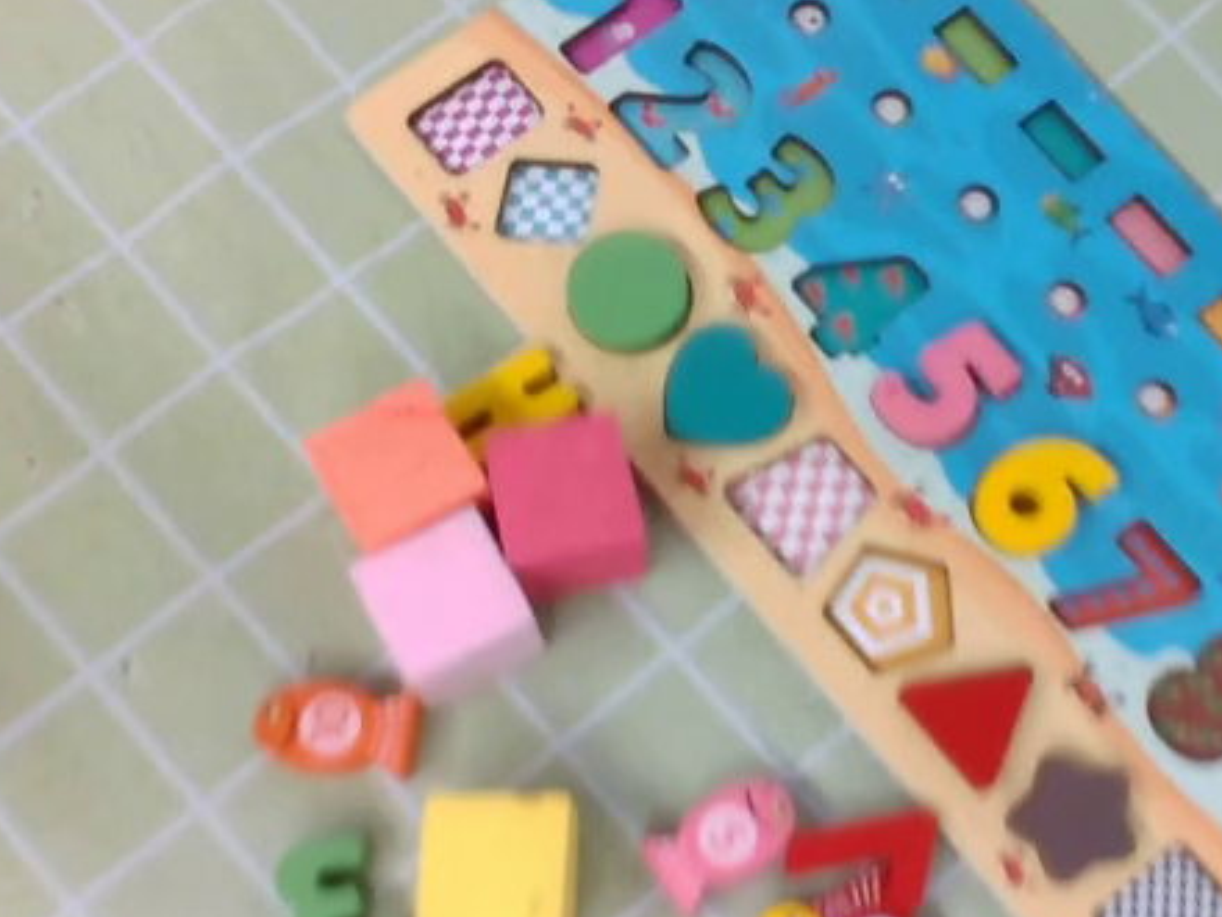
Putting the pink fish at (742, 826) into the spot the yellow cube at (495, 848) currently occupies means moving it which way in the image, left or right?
left
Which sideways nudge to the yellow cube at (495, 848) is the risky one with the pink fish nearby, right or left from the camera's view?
right
